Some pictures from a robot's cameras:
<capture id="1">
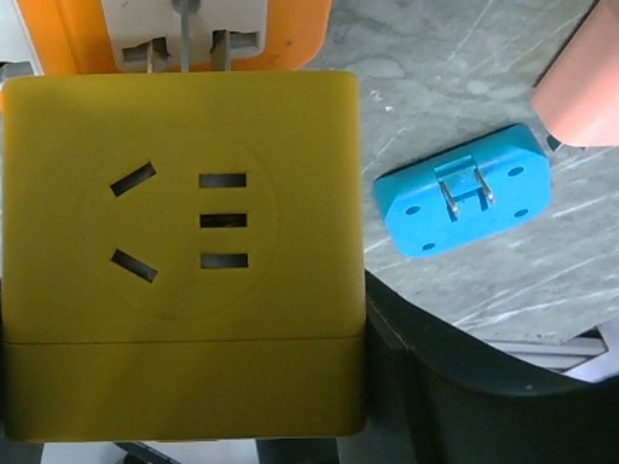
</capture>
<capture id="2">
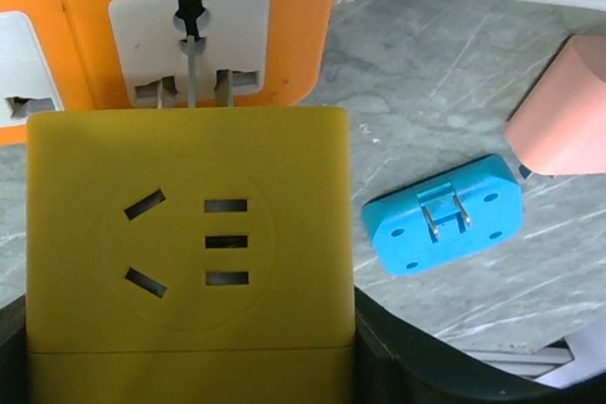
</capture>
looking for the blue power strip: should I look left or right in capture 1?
Right
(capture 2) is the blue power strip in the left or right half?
Right
